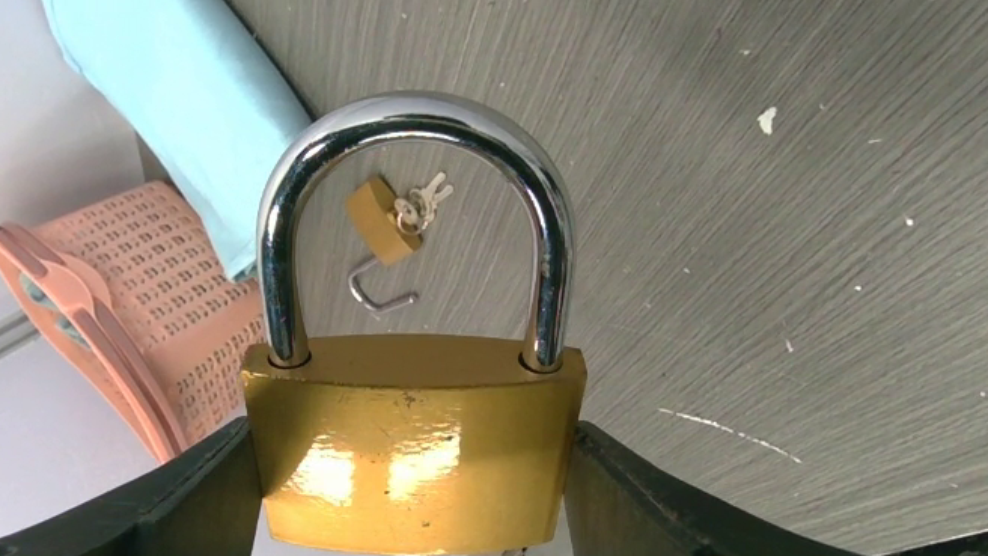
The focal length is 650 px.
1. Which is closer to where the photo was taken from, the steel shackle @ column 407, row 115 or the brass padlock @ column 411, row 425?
the steel shackle
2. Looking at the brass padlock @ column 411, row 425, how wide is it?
55 mm
